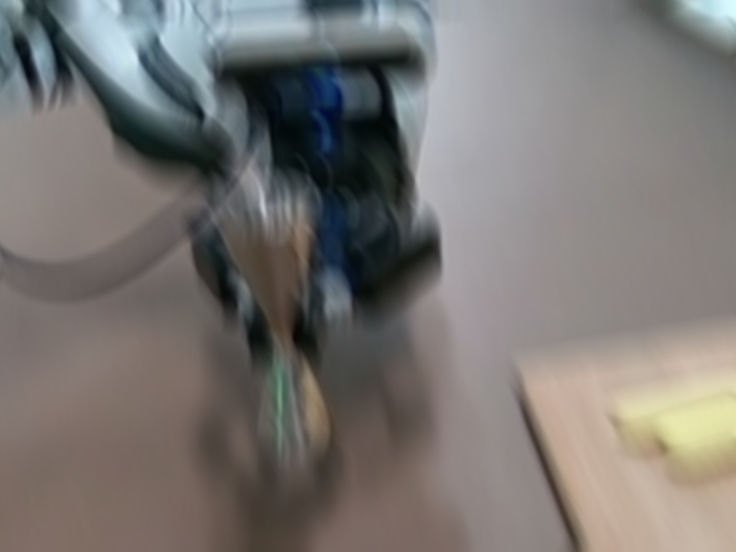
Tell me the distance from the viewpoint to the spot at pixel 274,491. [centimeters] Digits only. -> 52.2
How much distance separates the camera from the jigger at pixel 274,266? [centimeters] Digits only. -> 43.1
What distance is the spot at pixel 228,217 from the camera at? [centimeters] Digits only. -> 43.9
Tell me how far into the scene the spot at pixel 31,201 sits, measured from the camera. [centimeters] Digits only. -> 104.9
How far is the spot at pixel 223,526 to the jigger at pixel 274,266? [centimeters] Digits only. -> 14.7
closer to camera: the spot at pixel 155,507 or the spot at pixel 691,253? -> spot at pixel 155,507
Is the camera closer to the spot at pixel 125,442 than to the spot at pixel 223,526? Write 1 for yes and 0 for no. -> 0
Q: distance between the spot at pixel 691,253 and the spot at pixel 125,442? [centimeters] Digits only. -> 37.3
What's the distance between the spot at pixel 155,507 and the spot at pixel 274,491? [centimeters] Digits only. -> 6.3
